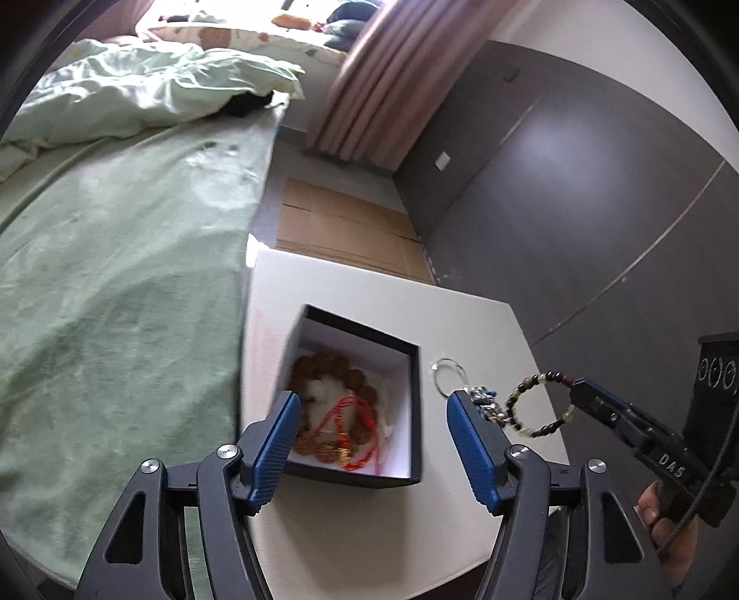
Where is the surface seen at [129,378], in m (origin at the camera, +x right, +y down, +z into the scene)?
(-0.186, 0.044, 0.156)

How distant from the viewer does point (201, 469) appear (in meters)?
0.063

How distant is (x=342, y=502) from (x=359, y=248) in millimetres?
1028

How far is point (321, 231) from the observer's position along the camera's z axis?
42.38 inches

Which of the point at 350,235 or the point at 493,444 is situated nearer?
the point at 493,444

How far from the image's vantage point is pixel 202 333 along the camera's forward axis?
8.41 inches

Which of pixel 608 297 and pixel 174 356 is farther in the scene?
pixel 608 297

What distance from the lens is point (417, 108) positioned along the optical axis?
1.250 metres

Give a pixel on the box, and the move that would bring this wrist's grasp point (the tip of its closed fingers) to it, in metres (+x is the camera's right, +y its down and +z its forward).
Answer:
(414, 406), offset (0.034, 0.032, 0.083)

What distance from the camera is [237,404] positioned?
20.4 centimetres

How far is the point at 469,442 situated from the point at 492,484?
2.2 centimetres

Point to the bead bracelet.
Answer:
(541, 406)

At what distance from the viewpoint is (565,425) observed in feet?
2.041

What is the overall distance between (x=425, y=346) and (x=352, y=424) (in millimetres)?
147

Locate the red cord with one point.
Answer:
(351,427)

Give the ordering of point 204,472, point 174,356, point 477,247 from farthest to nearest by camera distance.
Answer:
1. point 477,247
2. point 174,356
3. point 204,472

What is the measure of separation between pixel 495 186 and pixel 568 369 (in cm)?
73.3

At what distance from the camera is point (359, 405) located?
0.226 metres

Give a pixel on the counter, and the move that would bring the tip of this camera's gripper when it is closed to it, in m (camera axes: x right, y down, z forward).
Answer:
(370, 531), offset (-0.001, 0.132, 0.051)

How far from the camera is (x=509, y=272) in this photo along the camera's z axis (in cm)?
88.4

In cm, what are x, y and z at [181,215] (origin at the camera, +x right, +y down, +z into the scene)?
(-22.2, -12.3, 26.1)
